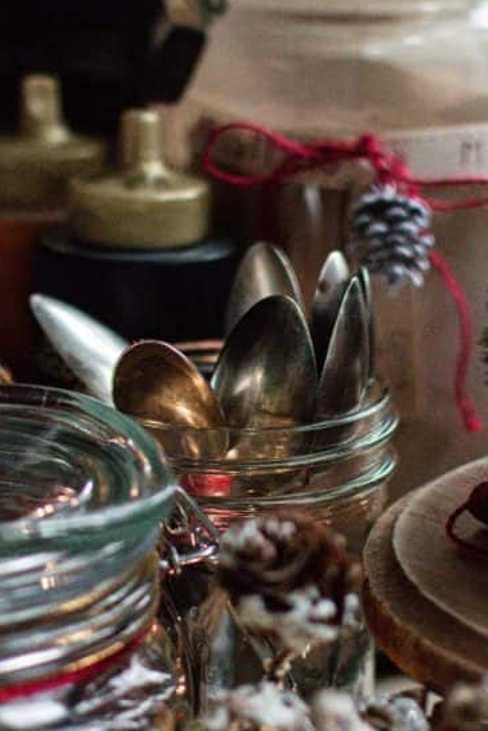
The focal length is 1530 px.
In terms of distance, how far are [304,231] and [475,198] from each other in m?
0.08

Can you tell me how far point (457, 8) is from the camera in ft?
2.38

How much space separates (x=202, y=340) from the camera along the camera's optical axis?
732mm

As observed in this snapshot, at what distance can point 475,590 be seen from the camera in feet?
1.53

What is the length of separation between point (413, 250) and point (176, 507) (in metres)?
0.18

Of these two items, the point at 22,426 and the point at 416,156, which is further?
the point at 416,156

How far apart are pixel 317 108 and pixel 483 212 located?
0.09 meters

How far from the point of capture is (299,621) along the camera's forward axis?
1.40 ft

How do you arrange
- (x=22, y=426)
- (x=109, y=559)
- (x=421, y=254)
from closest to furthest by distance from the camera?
(x=109, y=559), (x=22, y=426), (x=421, y=254)

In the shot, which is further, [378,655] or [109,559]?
[378,655]

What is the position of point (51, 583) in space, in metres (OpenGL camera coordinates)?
(-0.05, -0.06, -0.42)

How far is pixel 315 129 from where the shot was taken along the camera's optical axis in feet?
2.28

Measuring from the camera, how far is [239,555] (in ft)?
1.43

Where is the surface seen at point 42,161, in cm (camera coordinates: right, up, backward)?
(-11, 11, -82)

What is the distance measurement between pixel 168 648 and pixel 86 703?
0.17ft

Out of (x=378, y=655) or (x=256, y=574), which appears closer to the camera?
(x=256, y=574)

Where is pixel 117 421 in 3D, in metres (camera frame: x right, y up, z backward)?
(-0.04, -0.02, -0.50)

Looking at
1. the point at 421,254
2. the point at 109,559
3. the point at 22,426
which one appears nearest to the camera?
the point at 109,559

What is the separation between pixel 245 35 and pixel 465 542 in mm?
351

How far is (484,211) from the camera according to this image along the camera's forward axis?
26.7 inches

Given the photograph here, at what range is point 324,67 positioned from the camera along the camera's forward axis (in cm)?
72

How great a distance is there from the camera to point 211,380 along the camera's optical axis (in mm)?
561

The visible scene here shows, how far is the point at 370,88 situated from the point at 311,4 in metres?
0.06
